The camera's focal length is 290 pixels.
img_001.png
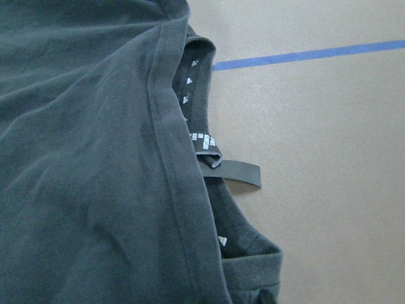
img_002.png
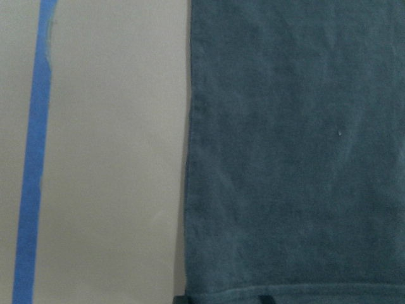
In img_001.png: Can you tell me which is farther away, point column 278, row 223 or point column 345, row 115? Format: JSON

{"answer": "point column 345, row 115"}

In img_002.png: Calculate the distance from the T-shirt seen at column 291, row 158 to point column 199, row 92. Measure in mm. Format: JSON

{"answer_mm": 70}

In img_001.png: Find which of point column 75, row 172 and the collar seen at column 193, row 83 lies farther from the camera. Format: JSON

{"answer": "collar seen at column 193, row 83"}

